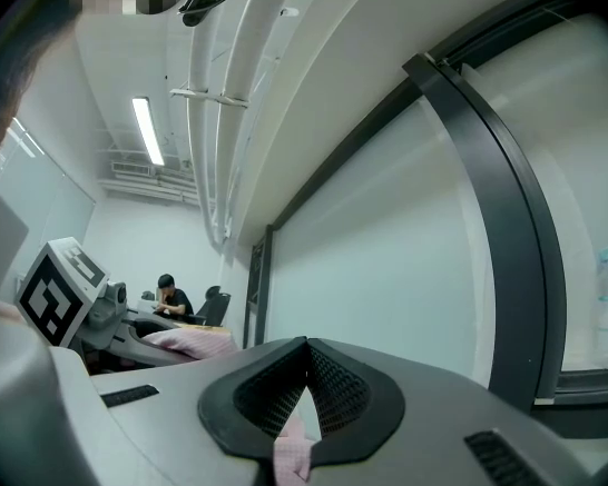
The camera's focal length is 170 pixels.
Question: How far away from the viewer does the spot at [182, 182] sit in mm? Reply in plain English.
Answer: The z-distance from the camera to the spot at [182, 182] is 2880 mm.

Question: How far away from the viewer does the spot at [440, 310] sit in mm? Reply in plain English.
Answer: The z-distance from the camera to the spot at [440, 310] is 306 mm.

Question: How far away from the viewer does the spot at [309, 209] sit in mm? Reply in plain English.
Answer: The z-distance from the camera to the spot at [309, 209] is 1143 mm.

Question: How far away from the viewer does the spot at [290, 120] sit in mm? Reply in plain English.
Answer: The z-distance from the camera to the spot at [290, 120] is 655 mm.

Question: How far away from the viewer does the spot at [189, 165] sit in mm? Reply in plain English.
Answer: The z-distance from the camera to the spot at [189, 165] is 2496 mm.

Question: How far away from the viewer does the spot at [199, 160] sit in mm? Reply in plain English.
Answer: The z-distance from the camera to the spot at [199, 160] is 1147 mm.

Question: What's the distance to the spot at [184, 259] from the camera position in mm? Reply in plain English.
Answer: From the lens, the spot at [184, 259] is about 2961 mm away.

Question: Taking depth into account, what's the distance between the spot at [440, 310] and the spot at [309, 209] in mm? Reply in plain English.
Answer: As the crow flies, the spot at [440, 310] to the spot at [309, 209] is 964 mm.

